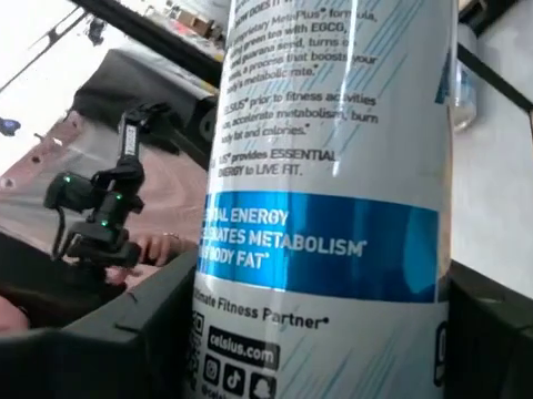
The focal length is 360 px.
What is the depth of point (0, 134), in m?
2.500
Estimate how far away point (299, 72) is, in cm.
6.8
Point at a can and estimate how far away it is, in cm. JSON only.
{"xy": [332, 166], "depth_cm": 6.4}
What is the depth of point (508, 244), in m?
0.355
